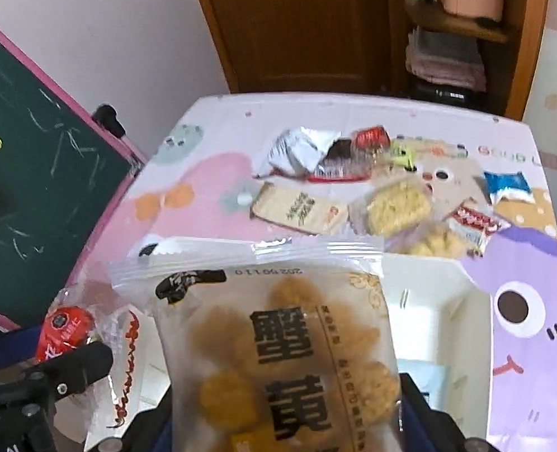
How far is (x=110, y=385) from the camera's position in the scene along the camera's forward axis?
0.465 feet

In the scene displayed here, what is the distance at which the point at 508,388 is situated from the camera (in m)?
0.248

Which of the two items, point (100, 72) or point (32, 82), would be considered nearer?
point (32, 82)

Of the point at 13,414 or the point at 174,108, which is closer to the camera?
the point at 13,414

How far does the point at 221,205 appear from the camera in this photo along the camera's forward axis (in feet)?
1.557

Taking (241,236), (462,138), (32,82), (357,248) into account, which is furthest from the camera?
(32,82)

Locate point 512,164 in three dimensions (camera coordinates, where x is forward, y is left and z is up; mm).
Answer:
(424, -347, 109)

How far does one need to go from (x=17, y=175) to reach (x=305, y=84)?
1.423m

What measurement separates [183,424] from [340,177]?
0.412 metres

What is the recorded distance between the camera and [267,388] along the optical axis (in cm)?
8.8

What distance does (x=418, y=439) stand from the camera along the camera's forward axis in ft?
0.244

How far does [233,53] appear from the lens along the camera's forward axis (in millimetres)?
1615

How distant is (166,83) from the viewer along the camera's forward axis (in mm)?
1322

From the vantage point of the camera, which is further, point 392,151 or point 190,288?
point 392,151

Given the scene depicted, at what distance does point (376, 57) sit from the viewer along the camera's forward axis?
1412 millimetres

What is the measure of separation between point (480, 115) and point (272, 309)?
0.582 m

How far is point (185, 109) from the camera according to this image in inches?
58.00

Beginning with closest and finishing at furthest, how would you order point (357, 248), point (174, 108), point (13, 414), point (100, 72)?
point (13, 414) < point (357, 248) < point (100, 72) < point (174, 108)

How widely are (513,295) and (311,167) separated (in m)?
0.282

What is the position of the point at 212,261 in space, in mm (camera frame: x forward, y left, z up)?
(122, 24, -12)

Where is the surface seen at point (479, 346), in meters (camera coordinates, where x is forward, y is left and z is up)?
(0.226, -0.161, -0.090)

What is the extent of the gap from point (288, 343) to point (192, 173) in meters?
0.478

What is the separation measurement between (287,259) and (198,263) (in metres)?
0.032
